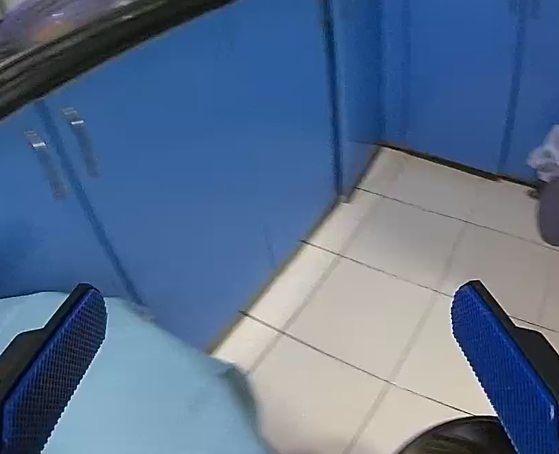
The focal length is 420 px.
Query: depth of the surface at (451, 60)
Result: I'd say 45.5in.
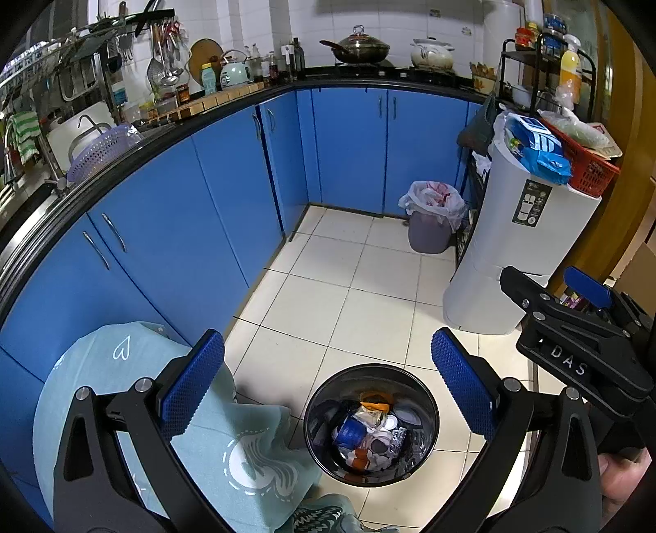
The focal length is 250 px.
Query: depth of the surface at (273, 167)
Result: I'd say 40.3in.
